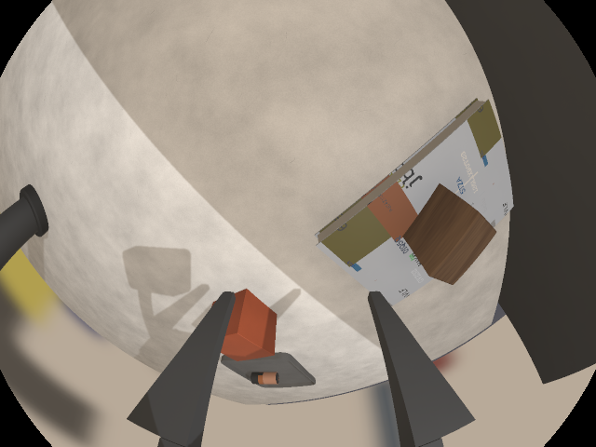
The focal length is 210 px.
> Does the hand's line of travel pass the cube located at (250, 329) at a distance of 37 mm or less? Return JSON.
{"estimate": false}
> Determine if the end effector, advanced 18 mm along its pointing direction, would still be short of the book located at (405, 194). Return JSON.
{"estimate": true}
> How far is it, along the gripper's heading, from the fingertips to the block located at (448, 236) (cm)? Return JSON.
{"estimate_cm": 0.6}
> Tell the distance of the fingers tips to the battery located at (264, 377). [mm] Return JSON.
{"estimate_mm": 314}
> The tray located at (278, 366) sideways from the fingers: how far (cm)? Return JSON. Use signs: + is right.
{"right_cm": -3.7}
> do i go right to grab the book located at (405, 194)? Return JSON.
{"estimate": true}
